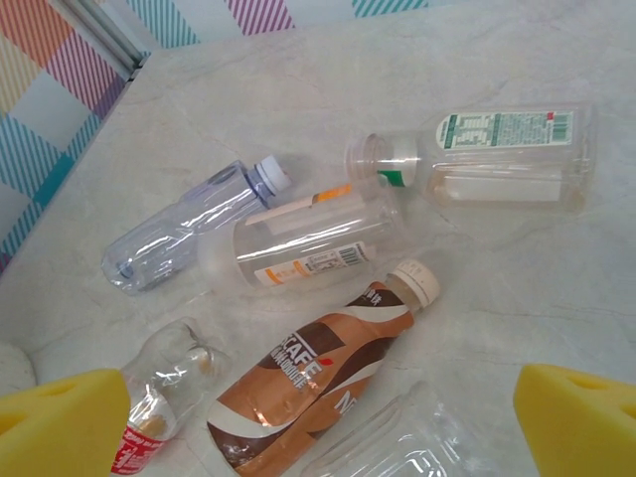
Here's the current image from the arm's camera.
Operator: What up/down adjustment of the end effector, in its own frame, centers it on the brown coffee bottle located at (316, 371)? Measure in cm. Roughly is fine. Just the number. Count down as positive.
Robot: 9
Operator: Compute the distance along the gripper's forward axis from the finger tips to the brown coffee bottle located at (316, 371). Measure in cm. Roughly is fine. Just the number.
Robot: 10
